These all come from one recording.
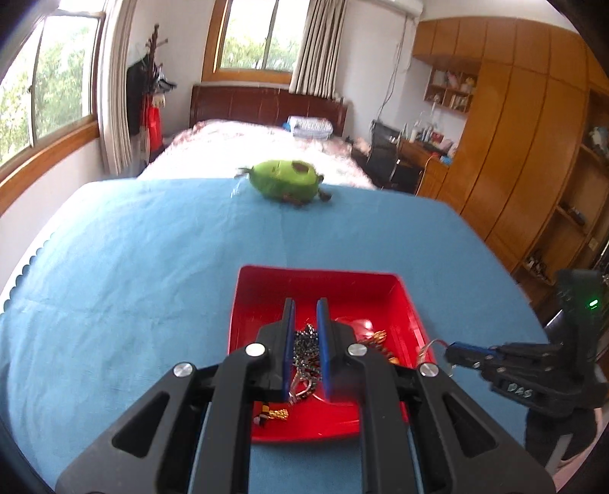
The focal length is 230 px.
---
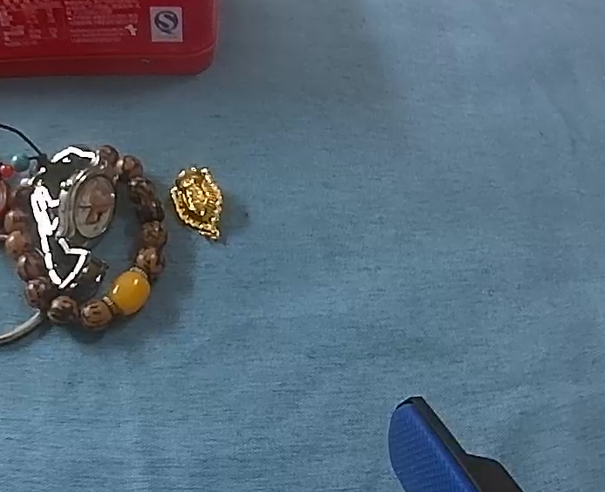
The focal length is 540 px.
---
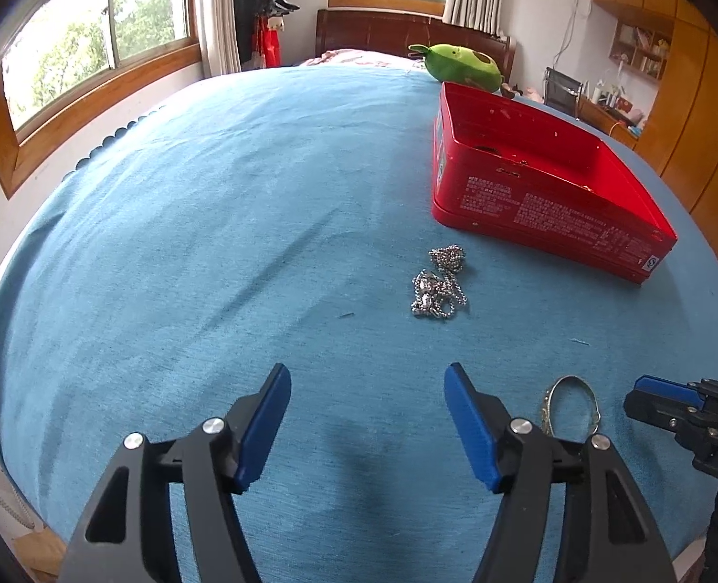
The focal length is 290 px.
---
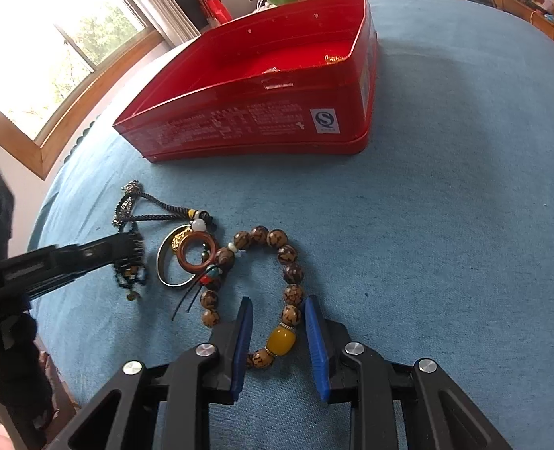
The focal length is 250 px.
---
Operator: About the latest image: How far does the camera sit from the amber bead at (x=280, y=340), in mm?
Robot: 112
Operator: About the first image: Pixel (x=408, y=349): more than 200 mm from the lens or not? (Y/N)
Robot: Y.
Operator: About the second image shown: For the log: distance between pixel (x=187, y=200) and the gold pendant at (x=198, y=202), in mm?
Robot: 5
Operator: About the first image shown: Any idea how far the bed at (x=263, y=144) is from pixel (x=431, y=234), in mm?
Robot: 1753
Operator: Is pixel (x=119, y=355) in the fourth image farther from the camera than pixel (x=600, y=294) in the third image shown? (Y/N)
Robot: N.
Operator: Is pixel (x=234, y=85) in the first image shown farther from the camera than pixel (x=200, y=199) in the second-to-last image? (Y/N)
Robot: Y.
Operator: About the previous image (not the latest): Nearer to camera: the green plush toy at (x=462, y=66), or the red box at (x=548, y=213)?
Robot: red box
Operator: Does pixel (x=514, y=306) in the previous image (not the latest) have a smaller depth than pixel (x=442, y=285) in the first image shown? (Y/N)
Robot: Y.
